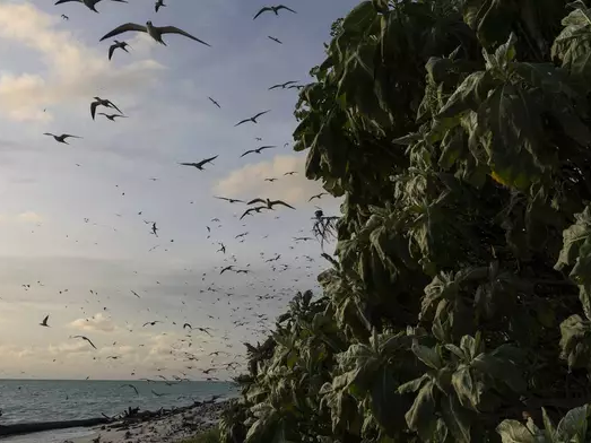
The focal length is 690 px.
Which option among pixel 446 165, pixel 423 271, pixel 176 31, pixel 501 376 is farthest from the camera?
pixel 176 31

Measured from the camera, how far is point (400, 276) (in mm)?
5459

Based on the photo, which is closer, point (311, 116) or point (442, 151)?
point (442, 151)

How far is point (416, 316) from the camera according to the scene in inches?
240

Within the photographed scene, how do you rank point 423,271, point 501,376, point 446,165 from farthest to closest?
1. point 423,271
2. point 446,165
3. point 501,376

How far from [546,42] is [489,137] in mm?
1501

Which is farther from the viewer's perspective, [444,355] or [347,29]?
[347,29]

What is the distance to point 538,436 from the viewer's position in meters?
3.47

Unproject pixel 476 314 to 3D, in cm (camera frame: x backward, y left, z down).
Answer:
(-465, -121, 63)

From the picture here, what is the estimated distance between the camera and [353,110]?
19.4ft

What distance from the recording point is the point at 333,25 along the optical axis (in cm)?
674

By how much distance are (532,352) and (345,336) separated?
2.11 m

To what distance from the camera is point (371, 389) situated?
15.1ft

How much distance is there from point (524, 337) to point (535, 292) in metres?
1.05

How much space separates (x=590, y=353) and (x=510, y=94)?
1.62 meters

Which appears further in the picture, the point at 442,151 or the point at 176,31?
the point at 176,31

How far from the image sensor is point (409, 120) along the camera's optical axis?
6413mm

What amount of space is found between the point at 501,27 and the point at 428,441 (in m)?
2.84

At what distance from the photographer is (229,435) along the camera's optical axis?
8352 mm

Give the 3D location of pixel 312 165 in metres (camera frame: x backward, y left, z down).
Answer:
(-6.35, -0.16, -0.52)

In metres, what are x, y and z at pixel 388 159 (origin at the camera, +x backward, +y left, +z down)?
(-6.74, -0.90, -0.60)

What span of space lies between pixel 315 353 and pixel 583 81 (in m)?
3.70

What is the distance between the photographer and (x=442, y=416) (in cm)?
411
